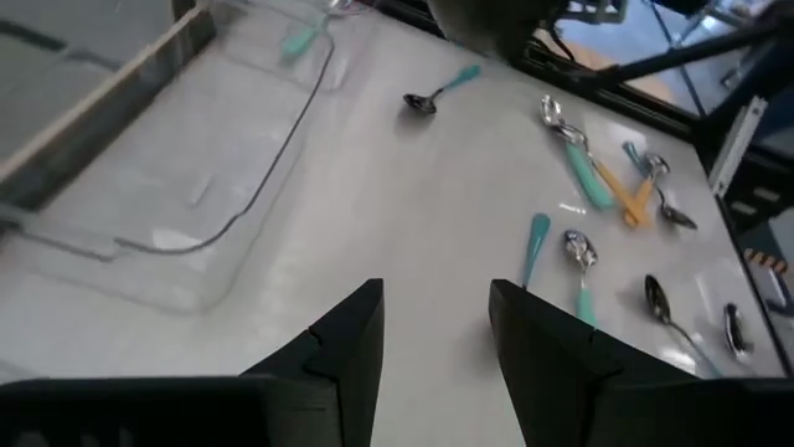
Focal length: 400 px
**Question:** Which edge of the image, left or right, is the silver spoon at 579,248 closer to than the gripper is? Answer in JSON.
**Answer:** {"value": "right"}

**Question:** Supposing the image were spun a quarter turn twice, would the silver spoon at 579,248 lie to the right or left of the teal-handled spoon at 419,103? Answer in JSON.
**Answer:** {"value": "left"}

